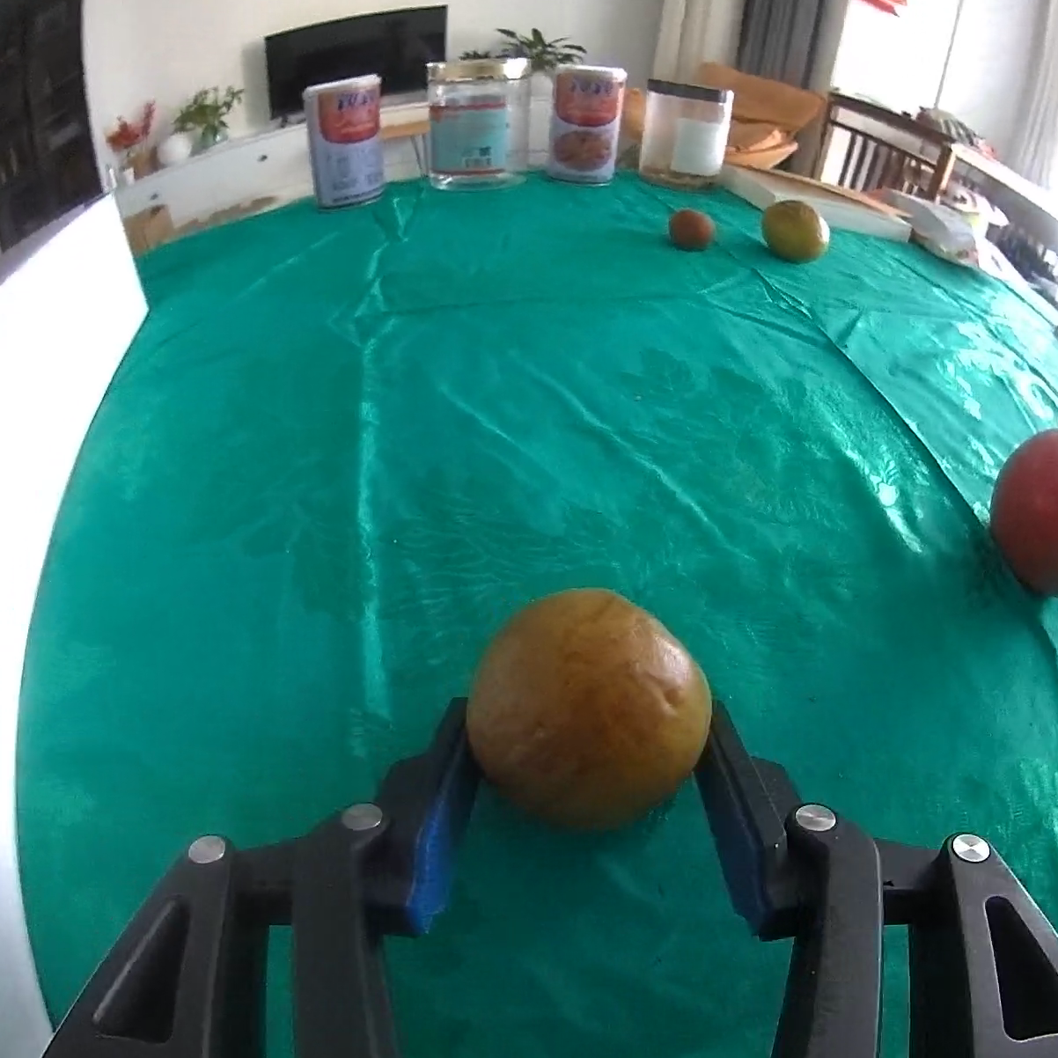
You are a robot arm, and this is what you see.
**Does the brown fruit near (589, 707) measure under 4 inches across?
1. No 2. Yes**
2. Yes

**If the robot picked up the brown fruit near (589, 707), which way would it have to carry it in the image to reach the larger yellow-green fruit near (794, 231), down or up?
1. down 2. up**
2. up

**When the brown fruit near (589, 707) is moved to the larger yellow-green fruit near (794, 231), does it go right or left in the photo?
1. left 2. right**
2. right

